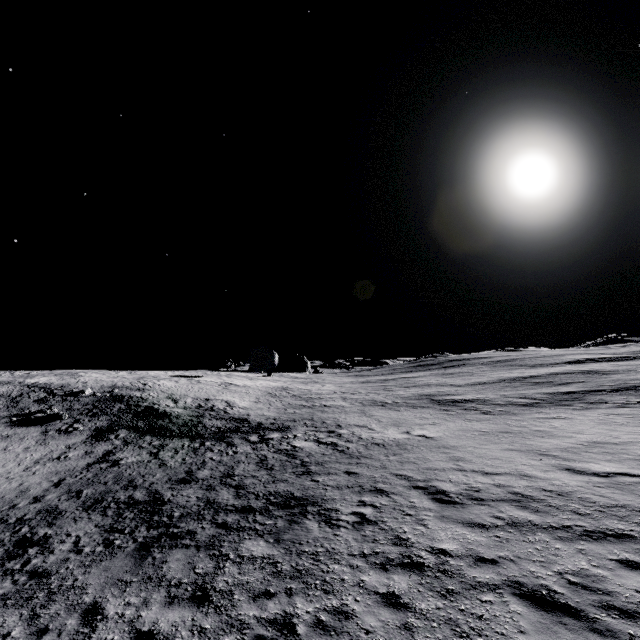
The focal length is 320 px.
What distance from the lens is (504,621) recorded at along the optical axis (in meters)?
4.58

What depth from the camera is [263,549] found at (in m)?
7.57

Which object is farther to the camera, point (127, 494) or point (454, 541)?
point (127, 494)

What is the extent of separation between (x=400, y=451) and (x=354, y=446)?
2573mm

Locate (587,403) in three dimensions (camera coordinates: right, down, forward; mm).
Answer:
(17724, 5533, 21203)

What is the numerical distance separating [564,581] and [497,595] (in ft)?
3.85

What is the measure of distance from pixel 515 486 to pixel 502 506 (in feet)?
5.01

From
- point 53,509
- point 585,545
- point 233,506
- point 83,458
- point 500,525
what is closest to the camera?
point 585,545

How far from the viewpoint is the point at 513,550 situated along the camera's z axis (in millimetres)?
6211

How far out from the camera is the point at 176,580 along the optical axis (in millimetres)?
6809

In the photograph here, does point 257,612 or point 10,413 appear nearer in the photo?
point 257,612

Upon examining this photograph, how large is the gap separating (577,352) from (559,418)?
7869 cm

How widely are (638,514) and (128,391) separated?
42358 millimetres

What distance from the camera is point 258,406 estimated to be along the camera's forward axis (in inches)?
1277

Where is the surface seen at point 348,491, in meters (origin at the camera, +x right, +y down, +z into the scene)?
(0.93, 5.61, 10.48)

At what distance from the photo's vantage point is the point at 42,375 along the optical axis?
4625 centimetres

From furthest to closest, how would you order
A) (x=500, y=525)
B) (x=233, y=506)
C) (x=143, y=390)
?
(x=143, y=390) → (x=233, y=506) → (x=500, y=525)

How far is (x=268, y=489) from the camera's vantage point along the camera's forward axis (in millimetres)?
11680

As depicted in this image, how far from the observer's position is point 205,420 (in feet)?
88.5

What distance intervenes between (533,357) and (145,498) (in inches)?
3136

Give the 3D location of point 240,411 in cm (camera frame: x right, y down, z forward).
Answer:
(-754, 868, 3036)

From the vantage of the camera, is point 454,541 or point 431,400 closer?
point 454,541

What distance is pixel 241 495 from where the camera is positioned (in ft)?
37.6
